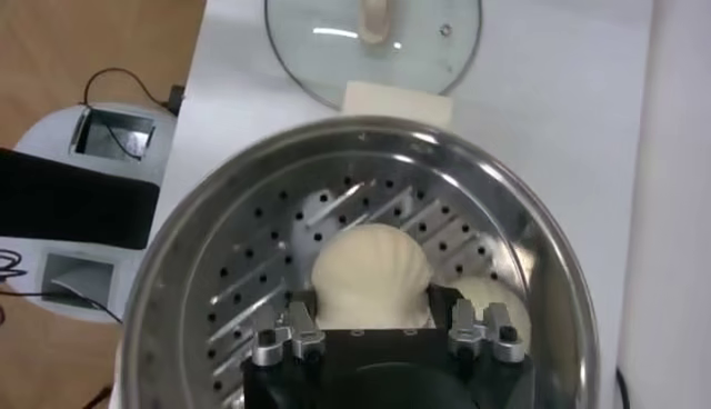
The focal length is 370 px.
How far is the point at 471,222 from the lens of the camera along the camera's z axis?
0.987 ft

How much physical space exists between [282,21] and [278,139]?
0.322 metres

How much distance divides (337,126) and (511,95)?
0.332 meters

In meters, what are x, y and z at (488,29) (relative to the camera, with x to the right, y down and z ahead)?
(0.170, -0.238, 0.477)

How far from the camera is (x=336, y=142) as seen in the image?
26.0 cm

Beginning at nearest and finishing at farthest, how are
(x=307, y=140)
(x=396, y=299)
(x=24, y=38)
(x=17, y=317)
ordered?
(x=396, y=299) → (x=307, y=140) → (x=17, y=317) → (x=24, y=38)

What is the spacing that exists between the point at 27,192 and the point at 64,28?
0.854 metres

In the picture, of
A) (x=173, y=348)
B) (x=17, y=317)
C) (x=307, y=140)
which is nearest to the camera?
(x=307, y=140)

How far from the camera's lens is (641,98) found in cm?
48.3

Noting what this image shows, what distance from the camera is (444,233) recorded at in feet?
0.998

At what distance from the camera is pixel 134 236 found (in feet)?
2.924

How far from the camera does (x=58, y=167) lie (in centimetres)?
74.1

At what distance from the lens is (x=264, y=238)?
0.297 meters

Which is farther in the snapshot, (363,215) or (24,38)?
(24,38)

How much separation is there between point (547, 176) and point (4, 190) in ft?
2.929

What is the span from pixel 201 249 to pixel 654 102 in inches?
22.27

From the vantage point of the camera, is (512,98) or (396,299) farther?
(512,98)

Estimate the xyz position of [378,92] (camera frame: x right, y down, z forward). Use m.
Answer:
(0.014, -0.086, 0.265)

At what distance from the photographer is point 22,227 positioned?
0.705m

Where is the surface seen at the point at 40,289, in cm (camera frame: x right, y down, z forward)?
(-78.8, 19.3, 89.7)

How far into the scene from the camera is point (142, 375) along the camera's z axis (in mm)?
229

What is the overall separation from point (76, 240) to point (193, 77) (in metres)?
0.588

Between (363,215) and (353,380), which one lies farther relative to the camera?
(363,215)
